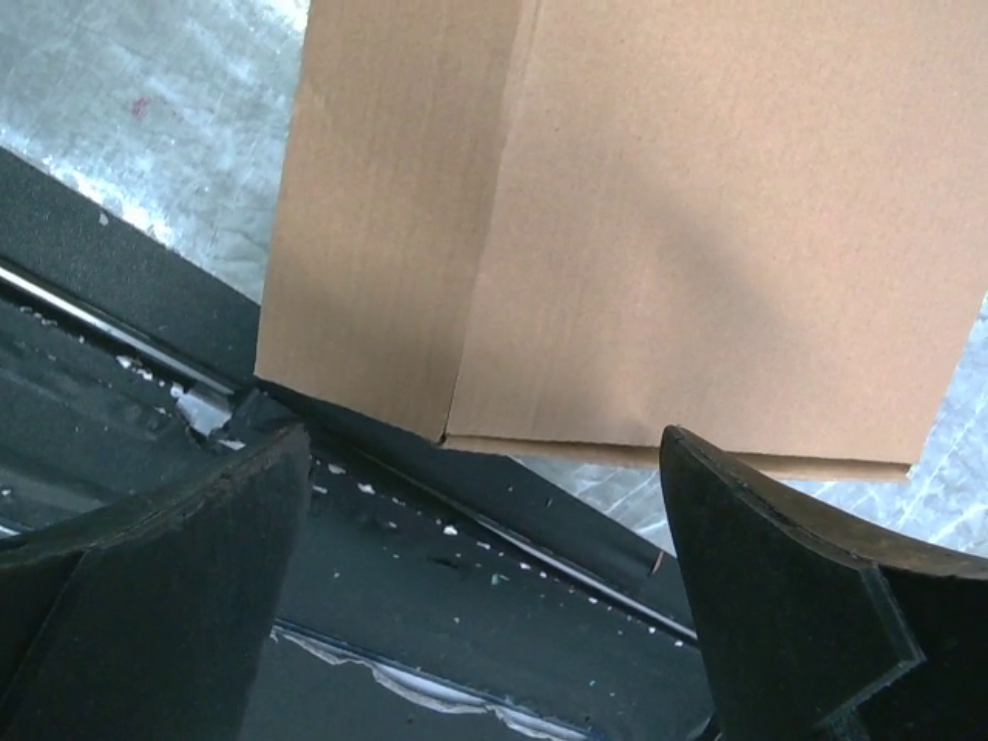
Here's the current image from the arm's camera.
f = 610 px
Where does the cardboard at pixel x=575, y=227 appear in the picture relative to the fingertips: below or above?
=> Above.
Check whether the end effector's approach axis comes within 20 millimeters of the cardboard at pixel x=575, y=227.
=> Nope.
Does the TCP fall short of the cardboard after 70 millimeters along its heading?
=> Nope.
